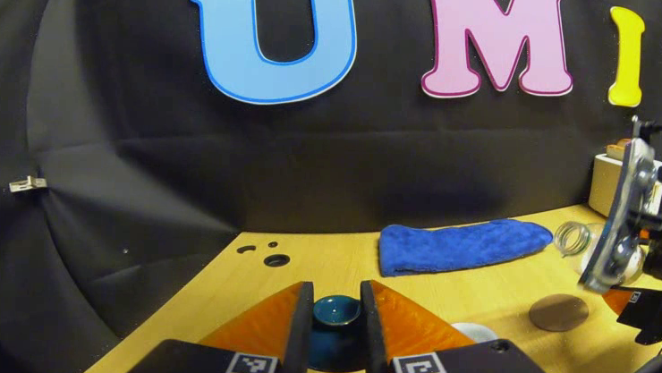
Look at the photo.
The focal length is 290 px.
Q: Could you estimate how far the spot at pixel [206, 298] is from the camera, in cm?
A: Approx. 43.6 cm.
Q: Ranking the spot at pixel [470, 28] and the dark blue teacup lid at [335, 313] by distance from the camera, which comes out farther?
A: The spot at pixel [470, 28].
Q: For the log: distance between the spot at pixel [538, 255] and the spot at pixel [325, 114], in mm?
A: Approx. 513 mm.
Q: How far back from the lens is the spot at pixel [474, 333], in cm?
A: Approx. 26.0 cm.
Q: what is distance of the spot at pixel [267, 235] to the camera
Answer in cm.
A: Approx. 69.1 cm.
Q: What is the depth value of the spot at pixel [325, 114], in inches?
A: Approx. 19.4 in.
